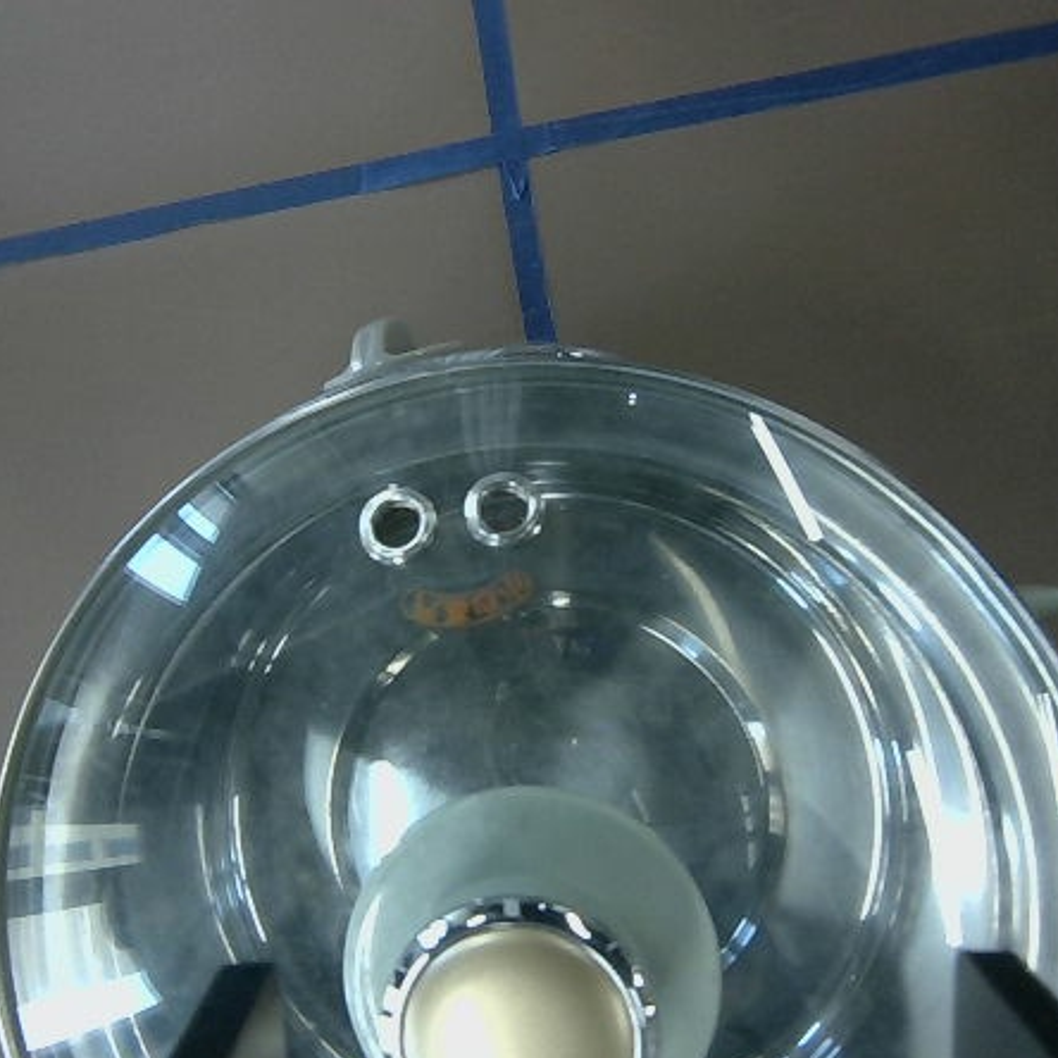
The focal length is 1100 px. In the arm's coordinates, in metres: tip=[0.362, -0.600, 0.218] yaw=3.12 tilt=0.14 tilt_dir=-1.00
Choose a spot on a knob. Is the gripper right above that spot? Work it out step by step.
Knob: at (523, 1028)
Spot straight below the gripper: (611, 947)
Gap right in the image ≈ -0.014 m
Gap up in the image ≈ -0.012 m
Image right, in the arm's axes = (cos(yaw), sin(yaw)) = (cos(3.12), sin(3.12)) = (-1.000, 0.022)
Image up, in the arm's axes = (-sin(yaw), cos(yaw)) = (-0.022, -1.000)
Move = gap right · image right + gap up · image up = -0.014 · (-1.000, 0.022) + (-0.012) · (-0.022, -1.000) = (0.014, 0.012) m
Goal = tip + move = (0.362, -0.600) + (0.014, 0.012) = (0.376, -0.588) m
Length of the move = √(0.014² + 0.012²) = 0.018 m
Lined up (within 0.02 m)? 0.018 < 0.02, so yes
